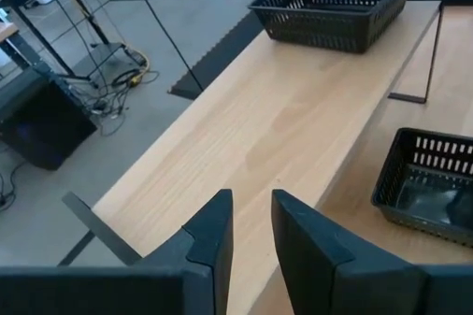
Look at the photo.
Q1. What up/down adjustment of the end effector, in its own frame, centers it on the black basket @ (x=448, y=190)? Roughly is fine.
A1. Down: 11 centimeters.

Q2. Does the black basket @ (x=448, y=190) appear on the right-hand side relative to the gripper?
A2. Yes.

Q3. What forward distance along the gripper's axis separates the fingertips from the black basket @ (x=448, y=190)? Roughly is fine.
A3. 21 centimeters.

